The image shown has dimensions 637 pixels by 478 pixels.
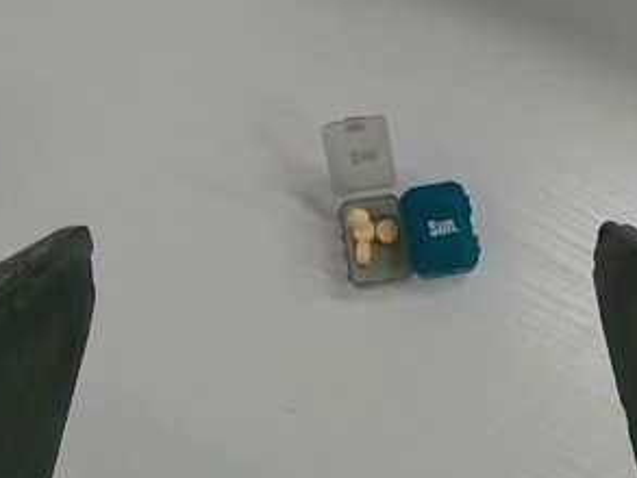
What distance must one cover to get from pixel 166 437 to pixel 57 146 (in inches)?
5.97

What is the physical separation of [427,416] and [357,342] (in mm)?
43

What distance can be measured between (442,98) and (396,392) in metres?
0.140

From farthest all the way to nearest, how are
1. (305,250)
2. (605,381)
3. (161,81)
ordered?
(161,81), (305,250), (605,381)

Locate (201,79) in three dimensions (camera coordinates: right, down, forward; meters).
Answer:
(-0.059, -0.080, 0.424)

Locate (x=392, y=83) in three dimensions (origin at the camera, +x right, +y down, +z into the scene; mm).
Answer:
(36, -77, 412)

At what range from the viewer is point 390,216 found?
0.384m

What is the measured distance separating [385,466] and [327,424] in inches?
1.18

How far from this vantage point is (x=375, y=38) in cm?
41.9

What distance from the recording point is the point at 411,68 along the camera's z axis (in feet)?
1.353

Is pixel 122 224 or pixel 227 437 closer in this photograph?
pixel 227 437

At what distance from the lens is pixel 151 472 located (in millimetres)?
377

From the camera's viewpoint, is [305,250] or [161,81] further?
[161,81]

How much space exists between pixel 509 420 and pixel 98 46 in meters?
0.271

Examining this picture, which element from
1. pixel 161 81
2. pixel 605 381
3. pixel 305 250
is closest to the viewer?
pixel 605 381

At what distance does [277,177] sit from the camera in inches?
15.96

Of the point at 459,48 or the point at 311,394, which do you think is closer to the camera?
the point at 311,394

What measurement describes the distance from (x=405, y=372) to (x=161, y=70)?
192 mm

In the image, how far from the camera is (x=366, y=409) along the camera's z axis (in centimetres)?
37.3

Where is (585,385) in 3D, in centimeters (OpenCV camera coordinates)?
(11.4, 6.2, 36.6)

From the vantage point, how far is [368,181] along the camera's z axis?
0.373 metres

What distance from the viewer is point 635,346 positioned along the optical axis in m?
0.125

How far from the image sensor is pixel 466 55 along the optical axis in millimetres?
411
